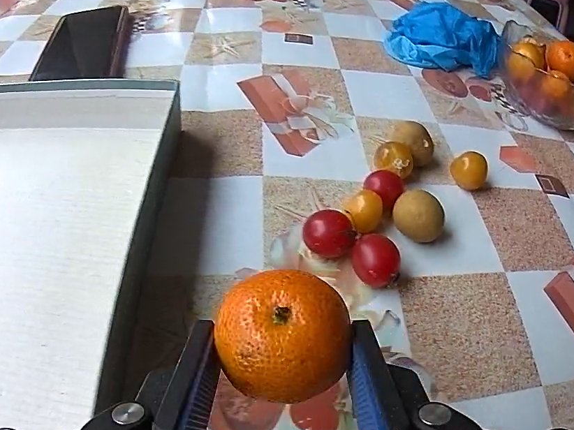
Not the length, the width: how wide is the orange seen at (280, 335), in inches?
The real-world width of the orange seen at (280, 335) is close to 1.4 in.

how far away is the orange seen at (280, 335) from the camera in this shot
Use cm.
From where the picture was taken, the orange seen at (280, 335) is about 10.2 cm away.

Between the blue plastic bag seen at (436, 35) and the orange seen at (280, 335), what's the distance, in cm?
Going straight from the blue plastic bag seen at (436, 35) to the orange seen at (280, 335) covers 34.4 cm.

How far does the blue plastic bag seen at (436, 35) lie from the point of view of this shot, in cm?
The blue plastic bag seen at (436, 35) has a depth from the camera of 34.9 cm.

